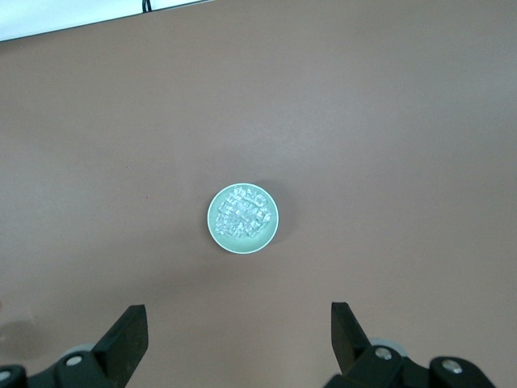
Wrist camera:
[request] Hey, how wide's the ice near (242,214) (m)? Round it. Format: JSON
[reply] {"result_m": 0.10}
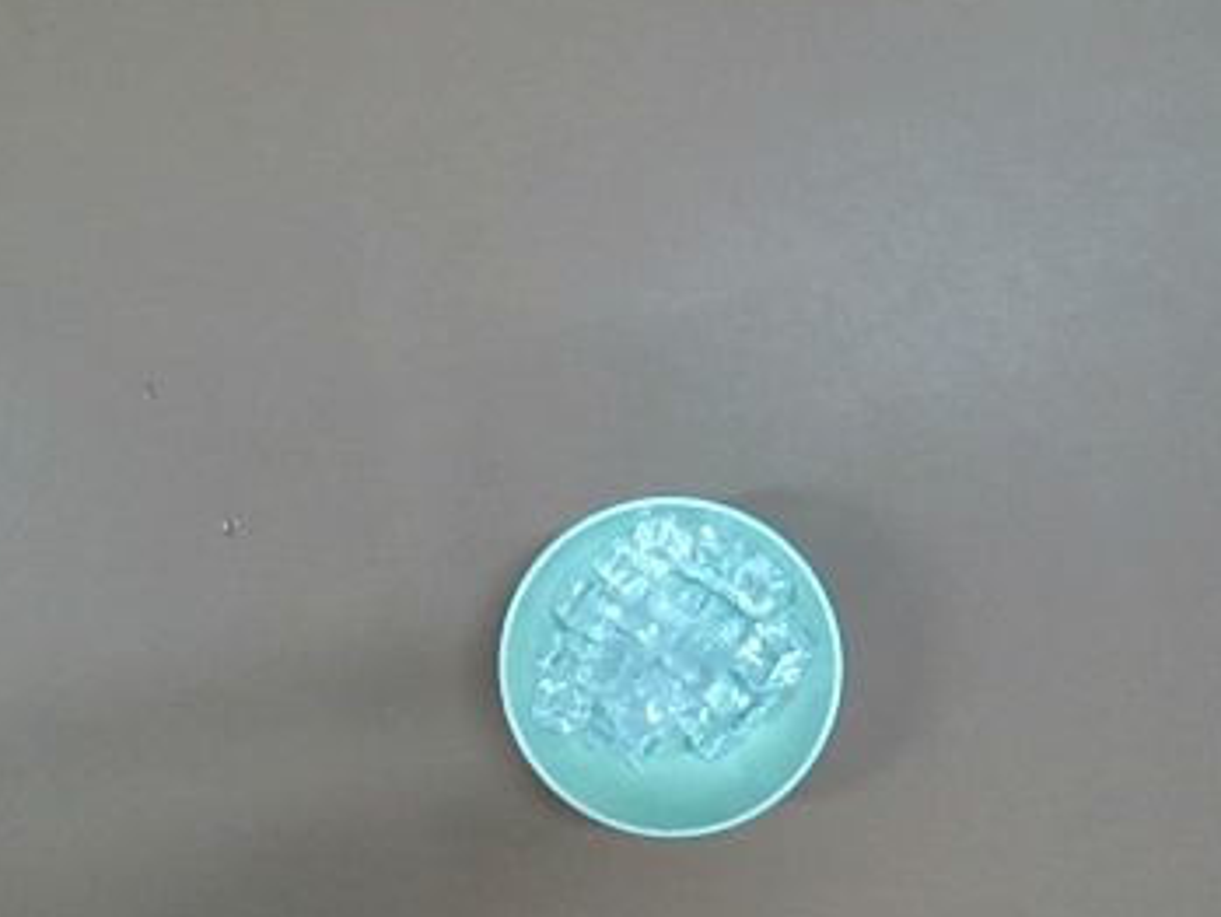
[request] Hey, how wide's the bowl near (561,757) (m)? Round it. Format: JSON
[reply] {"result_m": 0.13}
